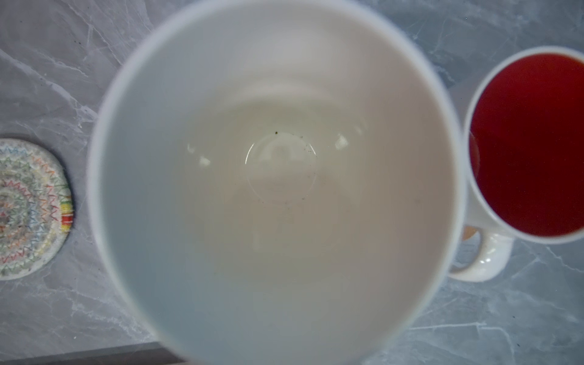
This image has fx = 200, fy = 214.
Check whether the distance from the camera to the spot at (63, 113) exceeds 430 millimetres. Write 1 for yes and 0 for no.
0

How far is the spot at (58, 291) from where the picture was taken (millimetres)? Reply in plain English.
Somewhere near 173 millimetres.

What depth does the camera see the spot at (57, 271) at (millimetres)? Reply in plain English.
It's 173 millimetres away.

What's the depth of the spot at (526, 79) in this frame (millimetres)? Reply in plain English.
The depth is 107 millimetres.

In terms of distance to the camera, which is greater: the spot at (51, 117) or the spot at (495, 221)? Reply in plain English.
Probably the spot at (51, 117).

